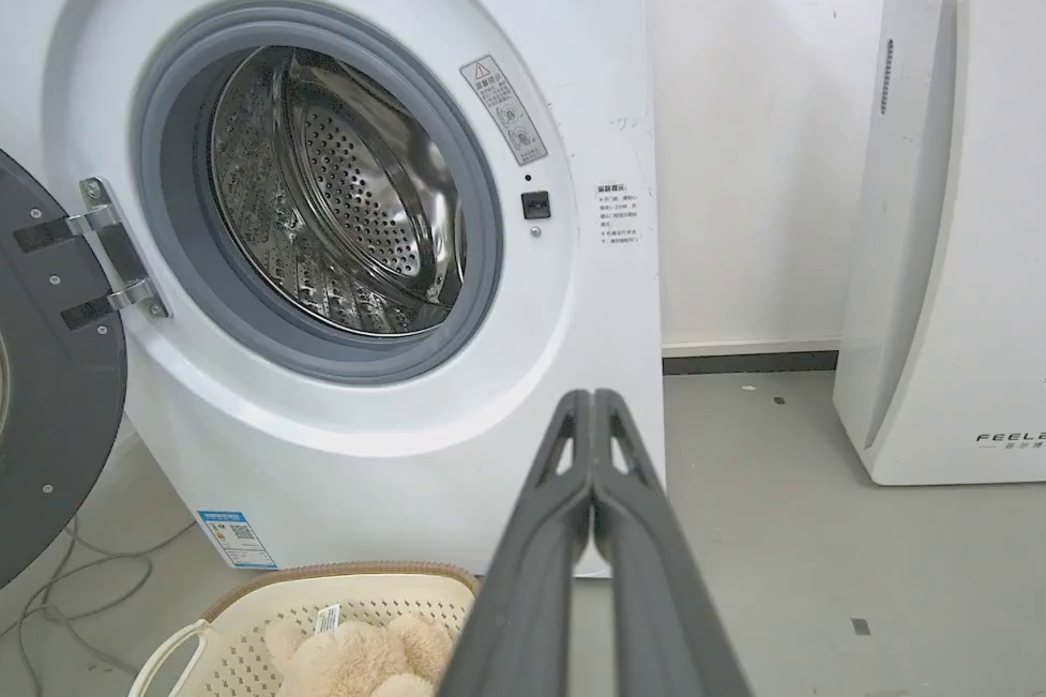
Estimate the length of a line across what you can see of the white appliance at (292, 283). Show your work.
Actual size ≈ 53.4 cm
Opposite edges: (21, 283), (656, 283)
Apparent size = 656 - 21 = 635 px
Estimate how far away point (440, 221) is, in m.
0.821
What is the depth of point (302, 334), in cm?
56.7
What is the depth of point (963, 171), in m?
0.502
